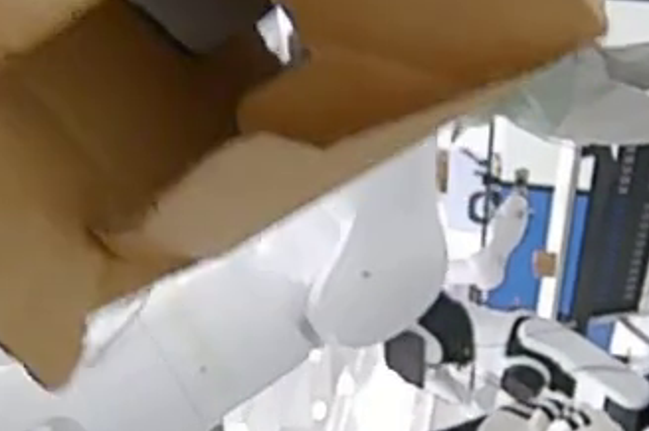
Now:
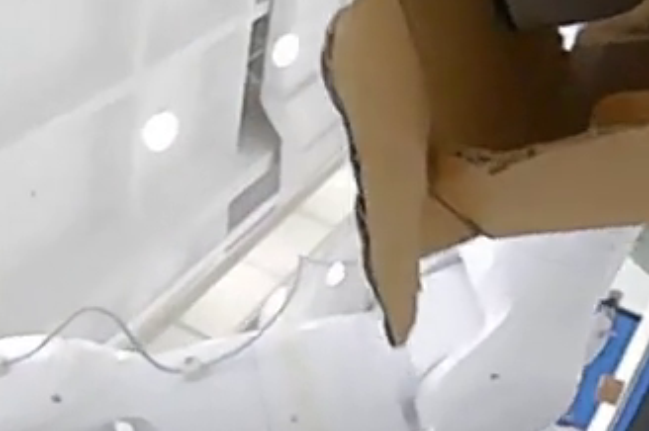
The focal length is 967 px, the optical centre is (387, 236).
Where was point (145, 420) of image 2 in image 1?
[63, 417]
